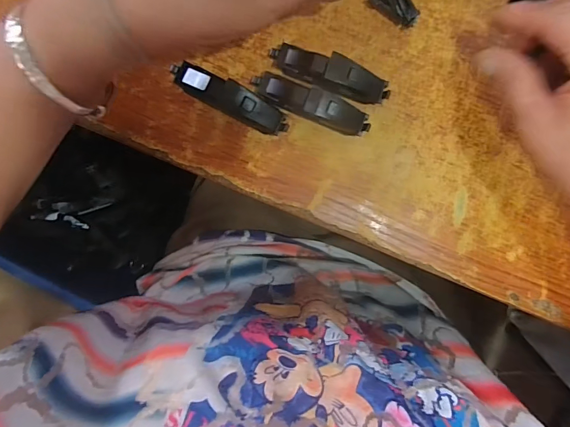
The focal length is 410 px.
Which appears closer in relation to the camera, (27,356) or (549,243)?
(27,356)

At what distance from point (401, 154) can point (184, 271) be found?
9.53 inches

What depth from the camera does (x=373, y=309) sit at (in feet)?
1.173

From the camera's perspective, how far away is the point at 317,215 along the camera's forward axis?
287mm

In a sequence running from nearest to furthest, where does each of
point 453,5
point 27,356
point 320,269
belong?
1. point 27,356
2. point 453,5
3. point 320,269

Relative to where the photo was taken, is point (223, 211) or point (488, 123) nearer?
point (488, 123)

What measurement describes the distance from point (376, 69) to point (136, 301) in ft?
0.857

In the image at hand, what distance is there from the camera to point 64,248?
62.6 centimetres

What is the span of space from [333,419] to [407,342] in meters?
0.115

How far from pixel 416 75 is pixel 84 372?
0.942 ft

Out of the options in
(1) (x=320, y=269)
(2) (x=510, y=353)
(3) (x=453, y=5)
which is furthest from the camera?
(2) (x=510, y=353)

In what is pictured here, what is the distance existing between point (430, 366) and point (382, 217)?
0.111m

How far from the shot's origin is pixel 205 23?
197 mm

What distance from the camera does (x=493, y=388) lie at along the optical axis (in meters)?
0.278

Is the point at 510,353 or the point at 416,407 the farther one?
the point at 510,353

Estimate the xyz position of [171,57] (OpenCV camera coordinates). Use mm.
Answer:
(-74, -103, 273)

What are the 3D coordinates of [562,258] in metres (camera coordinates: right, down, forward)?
(0.208, 0.034, 0.294)

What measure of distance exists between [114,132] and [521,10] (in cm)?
26.0

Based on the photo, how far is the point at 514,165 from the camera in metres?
0.287

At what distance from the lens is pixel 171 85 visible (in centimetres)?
27.7

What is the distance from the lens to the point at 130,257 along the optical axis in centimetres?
65.4

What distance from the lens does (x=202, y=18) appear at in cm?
19.4

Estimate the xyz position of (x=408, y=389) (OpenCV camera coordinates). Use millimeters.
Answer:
(75, 106, 243)
